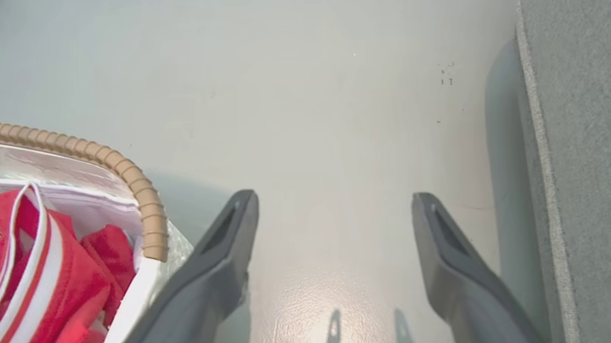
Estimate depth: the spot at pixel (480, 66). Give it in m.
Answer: 0.393
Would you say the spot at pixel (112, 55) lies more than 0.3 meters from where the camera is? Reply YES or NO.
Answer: YES.
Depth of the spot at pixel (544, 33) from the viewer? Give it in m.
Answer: 0.227
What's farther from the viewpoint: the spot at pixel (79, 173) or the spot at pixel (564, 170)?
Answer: spot at pixel (79, 173)
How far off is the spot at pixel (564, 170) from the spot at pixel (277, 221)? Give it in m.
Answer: 0.221
